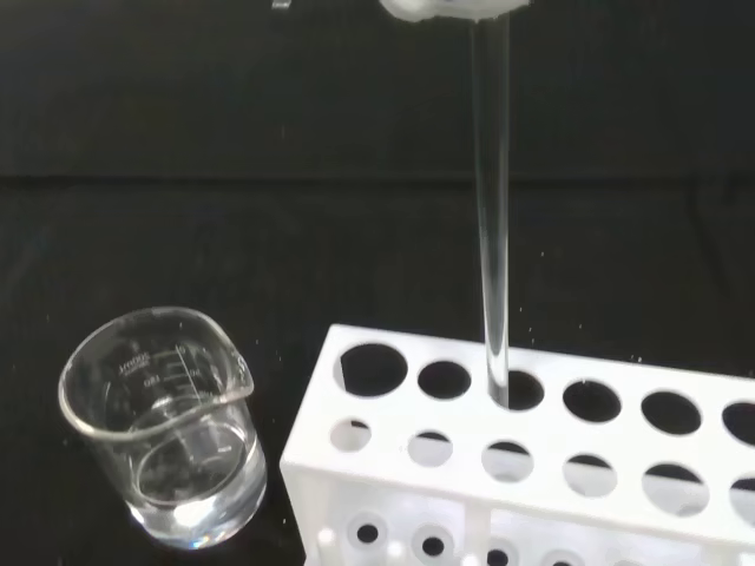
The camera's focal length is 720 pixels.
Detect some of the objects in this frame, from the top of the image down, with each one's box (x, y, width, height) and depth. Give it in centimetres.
- glass beaker: [59, 308, 208, 241], 34.9 cm
- white test tube rack: [281, 325, 474, 241], 26.0 cm

